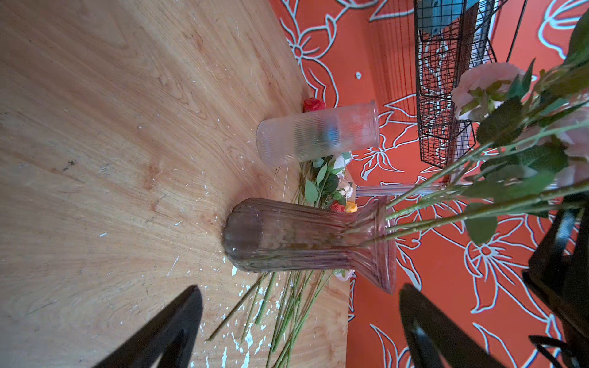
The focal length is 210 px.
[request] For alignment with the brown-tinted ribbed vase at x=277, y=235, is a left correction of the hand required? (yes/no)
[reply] yes
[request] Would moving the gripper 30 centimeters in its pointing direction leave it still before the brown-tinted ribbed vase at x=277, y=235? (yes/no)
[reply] no
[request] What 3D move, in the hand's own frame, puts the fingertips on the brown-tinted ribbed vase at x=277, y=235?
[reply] left 2.5 centimeters / down 8.7 centimeters / forward 13.7 centimeters
